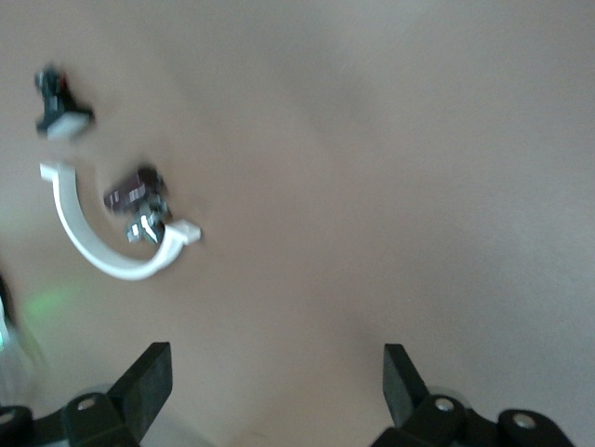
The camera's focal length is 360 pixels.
To point right at the small dark clip at (139, 190), I need to shift 0.148 m to the left and 0.082 m up.
The remaining forward travel before the fingers are even with the small dark clip at (139, 190) is 0.196 m.
